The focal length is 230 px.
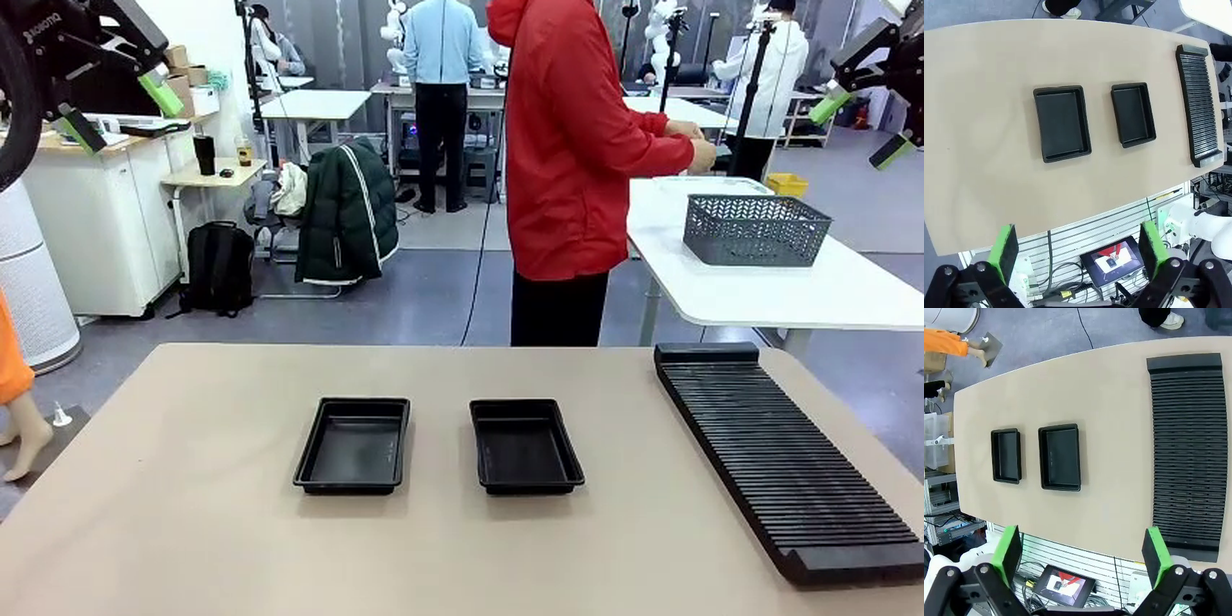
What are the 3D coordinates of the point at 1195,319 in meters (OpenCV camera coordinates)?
(0.759, -0.931, 1.143)

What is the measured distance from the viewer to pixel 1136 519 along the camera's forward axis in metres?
0.59

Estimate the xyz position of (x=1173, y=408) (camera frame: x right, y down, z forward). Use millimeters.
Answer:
(224, -125, 494)

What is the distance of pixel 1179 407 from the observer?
0.49m

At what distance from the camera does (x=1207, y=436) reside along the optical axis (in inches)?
18.21

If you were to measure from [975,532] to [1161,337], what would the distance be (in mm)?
2726

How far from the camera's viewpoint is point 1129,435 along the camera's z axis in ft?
1.90

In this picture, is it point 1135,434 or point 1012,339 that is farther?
point 1012,339

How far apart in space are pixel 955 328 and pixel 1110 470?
2.76m

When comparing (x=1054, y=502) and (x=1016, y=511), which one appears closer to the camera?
(x=1054, y=502)

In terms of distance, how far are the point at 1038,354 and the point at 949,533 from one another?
6.011 ft

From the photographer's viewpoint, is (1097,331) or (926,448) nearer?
(1097,331)

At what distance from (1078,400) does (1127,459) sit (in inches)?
8.72

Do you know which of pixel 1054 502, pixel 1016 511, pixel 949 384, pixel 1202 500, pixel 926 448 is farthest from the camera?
pixel 949 384

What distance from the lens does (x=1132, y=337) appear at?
1.37 meters

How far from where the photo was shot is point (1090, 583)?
2.701 ft

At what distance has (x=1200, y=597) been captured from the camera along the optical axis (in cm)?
8.5

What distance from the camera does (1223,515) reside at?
458 millimetres

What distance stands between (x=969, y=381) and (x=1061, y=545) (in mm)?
2223

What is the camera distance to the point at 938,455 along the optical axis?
1905mm

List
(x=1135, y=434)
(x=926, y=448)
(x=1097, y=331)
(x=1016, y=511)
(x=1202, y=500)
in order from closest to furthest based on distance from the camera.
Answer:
1. (x=1202, y=500)
2. (x=1135, y=434)
3. (x=1016, y=511)
4. (x=1097, y=331)
5. (x=926, y=448)

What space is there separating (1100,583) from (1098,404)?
0.67m

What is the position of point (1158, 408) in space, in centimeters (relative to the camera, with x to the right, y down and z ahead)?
(19.2, -12.8, 51.4)
